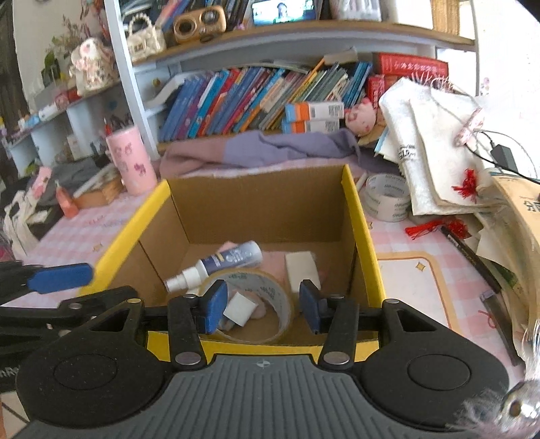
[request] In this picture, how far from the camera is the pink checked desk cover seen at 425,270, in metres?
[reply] 0.275 m
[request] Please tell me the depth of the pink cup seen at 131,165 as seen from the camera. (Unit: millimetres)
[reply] 527 mm
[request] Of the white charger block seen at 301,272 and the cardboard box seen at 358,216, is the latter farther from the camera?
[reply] No
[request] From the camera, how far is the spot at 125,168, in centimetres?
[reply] 52.7 cm
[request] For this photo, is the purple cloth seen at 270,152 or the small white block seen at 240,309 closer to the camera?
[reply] The small white block
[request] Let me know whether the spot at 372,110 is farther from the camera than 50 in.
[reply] No
